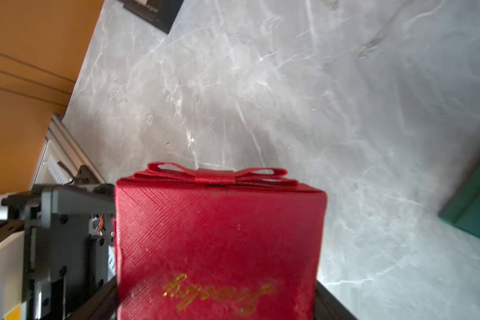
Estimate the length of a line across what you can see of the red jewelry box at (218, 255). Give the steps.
Real size ≈ 7.8 cm
Opposite edges: (116, 254), (319, 256)
Apparent size = sqrt((319 - 116)^2 + (256 - 254)^2) = 203 px
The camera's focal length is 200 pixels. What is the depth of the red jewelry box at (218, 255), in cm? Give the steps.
Distance from the camera = focal length * real size / apparent size = 200 * 7.8 / 203 = 7.7 cm
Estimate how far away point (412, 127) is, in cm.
20.1
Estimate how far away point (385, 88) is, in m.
0.212
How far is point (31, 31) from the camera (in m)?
0.440
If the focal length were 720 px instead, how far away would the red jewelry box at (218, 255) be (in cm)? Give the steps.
Distance from the camera = focal length * real size / apparent size = 720 * 7.8 / 203 = 27.7 cm
